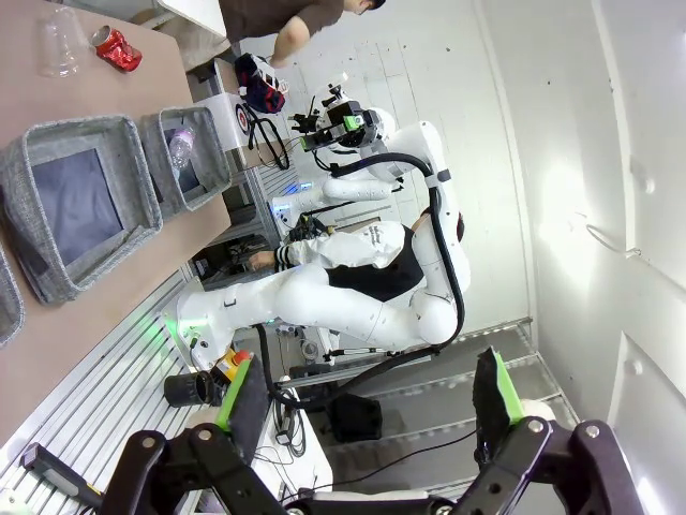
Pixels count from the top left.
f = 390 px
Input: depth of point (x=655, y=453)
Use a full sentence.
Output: Looking through the camera, point (x=655, y=453) is about 1.63 m away.
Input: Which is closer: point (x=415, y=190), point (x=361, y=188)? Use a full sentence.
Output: Checking point (x=415, y=190) against point (x=361, y=188), the one with less depth is point (x=361, y=188).
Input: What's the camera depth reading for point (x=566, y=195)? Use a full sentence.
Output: The estimated depth of point (x=566, y=195) from the camera is 2.51 m.
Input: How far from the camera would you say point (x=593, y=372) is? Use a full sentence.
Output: The z-distance from the camera to point (x=593, y=372) is 2.46 m.
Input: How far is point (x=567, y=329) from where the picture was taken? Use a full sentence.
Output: From the lens, point (x=567, y=329) is about 2.93 m away.
